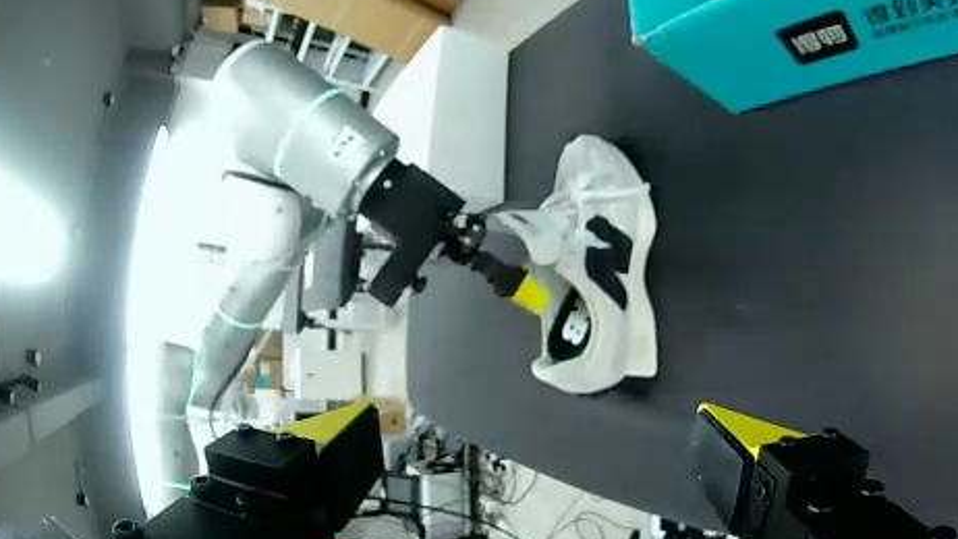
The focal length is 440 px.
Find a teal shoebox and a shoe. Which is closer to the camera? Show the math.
Teal shoebox: pixel (766, 25), depth ~ 25.1 cm
Shoe: pixel (589, 235), depth ~ 42.2 cm
Compare the depths: 25.1 < 42.2
Closer: teal shoebox
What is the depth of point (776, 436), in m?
0.083
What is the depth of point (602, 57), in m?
0.558
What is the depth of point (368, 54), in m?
4.545
